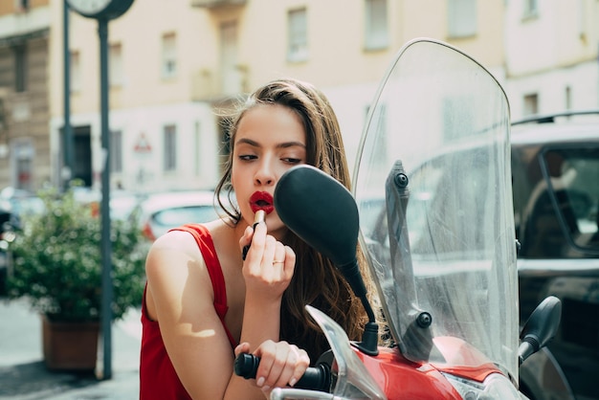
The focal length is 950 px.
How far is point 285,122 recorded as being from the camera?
201 centimetres

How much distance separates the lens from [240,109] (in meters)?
2.13

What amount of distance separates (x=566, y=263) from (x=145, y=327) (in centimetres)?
229

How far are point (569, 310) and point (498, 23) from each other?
21162 mm

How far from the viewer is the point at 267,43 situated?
30234mm

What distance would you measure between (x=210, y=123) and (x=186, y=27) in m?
3.56

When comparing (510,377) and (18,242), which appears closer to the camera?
(510,377)

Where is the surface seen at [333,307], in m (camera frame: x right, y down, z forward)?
(0.08, 0.24, 2.10)

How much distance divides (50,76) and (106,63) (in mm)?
30151

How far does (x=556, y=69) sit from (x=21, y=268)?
54.3 feet

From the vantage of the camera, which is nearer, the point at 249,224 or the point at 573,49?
the point at 249,224

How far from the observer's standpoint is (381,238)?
1.70 meters

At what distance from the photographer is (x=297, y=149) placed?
1.99 meters

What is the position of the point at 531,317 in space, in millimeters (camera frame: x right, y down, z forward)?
(504, 254, 2061)

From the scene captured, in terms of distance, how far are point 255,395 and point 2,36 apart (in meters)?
37.7

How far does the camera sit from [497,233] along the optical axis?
1862 mm

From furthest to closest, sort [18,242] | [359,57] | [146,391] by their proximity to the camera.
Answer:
[359,57] → [18,242] → [146,391]

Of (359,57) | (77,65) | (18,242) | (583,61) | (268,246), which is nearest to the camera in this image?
(268,246)

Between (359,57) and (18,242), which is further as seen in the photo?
(359,57)

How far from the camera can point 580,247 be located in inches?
156

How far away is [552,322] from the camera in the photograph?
6.75 ft

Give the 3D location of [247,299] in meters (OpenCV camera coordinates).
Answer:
(-0.10, 0.19, 1.79)

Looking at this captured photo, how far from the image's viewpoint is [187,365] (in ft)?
6.02
